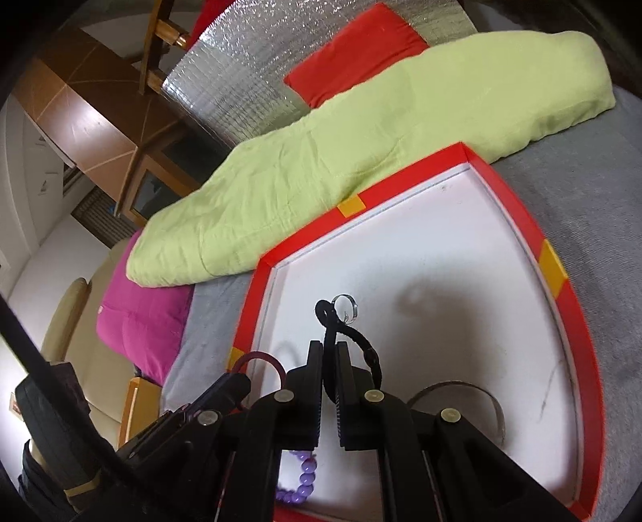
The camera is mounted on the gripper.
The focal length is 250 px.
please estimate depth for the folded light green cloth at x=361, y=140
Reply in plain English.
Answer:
223mm or so.
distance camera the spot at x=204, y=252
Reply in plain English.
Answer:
Its depth is about 319mm.
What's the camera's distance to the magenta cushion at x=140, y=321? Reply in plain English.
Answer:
422mm.
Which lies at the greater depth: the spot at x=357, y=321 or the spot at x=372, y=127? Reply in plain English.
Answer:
The spot at x=372, y=127.
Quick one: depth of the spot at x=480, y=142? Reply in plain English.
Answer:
Approximately 160mm.
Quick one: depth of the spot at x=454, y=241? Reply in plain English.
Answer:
The depth is 156mm.
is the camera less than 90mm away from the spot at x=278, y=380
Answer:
No
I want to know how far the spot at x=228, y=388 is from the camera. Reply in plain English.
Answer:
Somewhere near 142mm.
